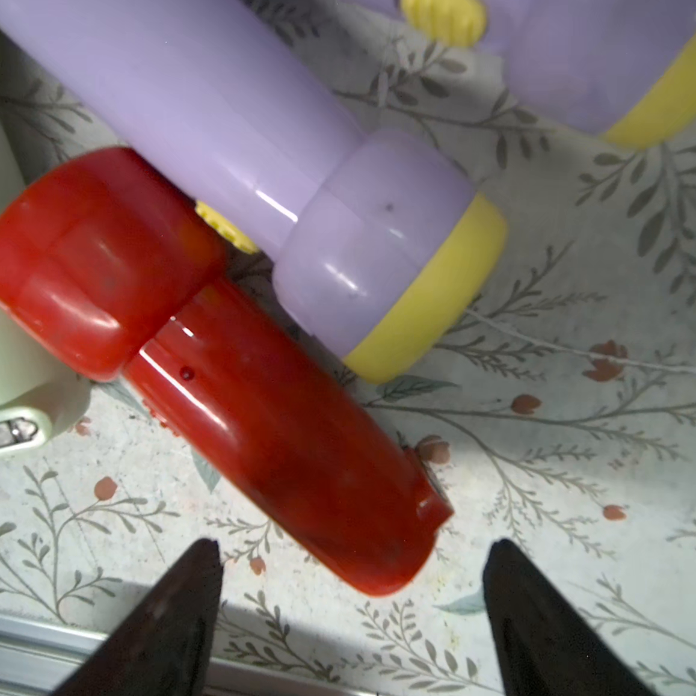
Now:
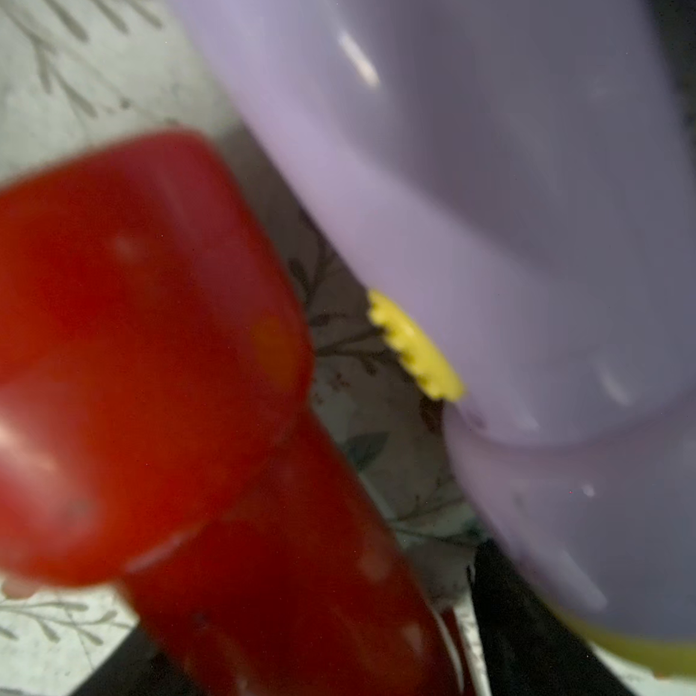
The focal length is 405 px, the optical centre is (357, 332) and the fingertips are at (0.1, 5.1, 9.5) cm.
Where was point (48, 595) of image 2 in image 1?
[122, 494]
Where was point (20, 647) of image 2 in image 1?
[113, 540]
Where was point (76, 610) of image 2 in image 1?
[140, 504]
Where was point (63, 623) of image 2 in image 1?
[135, 516]
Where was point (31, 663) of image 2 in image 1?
[122, 553]
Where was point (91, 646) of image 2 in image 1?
[155, 534]
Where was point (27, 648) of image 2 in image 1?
[118, 540]
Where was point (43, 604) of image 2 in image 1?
[120, 502]
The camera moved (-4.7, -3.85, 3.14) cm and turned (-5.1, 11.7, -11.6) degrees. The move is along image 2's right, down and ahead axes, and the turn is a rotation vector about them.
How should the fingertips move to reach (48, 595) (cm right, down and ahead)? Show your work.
Same point in image 1: (122, 494)
Lens distortion: small
Without the rotation = (122, 494) rotated by (5.1, -11.7, 11.6) degrees = (-26, 411)
Parallax in y = 411 - 595 = -184 px
Pixels from centre = 411 - 332 = 79 px
Depth = (focal length * move down - pixels from centre * move ahead) / parallax = (405 * (-3.85) - 79 * 3.14) / (-184) = (-1559.25 - 248.06) / (-184) = -1807.31 / (-184) = 9.8 cm
Right of the camera: about -7.5 cm
Down from the camera: about 6.0 cm
Offset = (right, down, depth) - fingertips = (-7.5, 6.0, 9.8) - (0.1, 5.1, 9.5) = (-7.6, 0.9, 0.3) cm
Between the fingers? no
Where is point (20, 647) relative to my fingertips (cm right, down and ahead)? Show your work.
Same point in image 1: (113, 540)
Lens distortion: small
Without the rotation = (113, 540) rotated by (5.1, -11.7, 11.6) degrees = (-45, 460)
Parallax in y = 460 - 647 = -187 px
Pixels from centre = 460 - 332 = 128 px
Depth = (focal length * move down - pixels from centre * move ahead) / parallax = (405 * (-3.85) - 128 * 3.14) / (-187) = (-1559.25 - 401.92) / (-187) = -1961.17 / (-187) = 10.5 cm
Right of the camera: about -8.7 cm
Down from the camera: about 7.7 cm
Offset = (right, down, depth) - fingertips = (-8.7, 7.7, 10.5) - (0.1, 5.1, 9.5) = (-8.8, 2.6, 1.0) cm
Between the fingers? no
